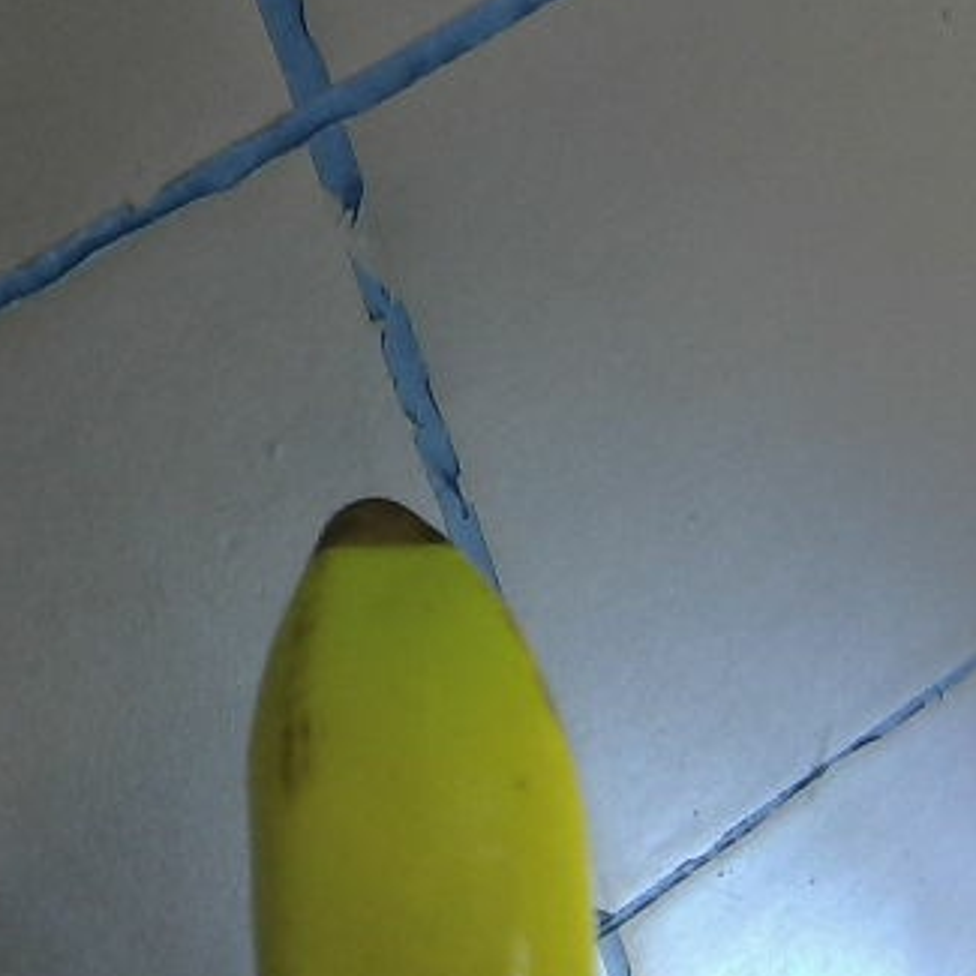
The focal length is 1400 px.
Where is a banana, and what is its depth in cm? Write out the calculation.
Position in the image: (418, 845)
Opposite edges: (249, 794), (576, 779)
Span in the image = √((576 − 249)² + (794 − 779)²) = 327 px
Real span ≈ 3.5 cm
Distance from the camera = focal length × real span / span in the image = 1400 × 3.5 / 327 = 15.0 cm
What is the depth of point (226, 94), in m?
0.30
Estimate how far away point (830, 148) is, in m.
0.40
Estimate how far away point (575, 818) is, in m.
0.15
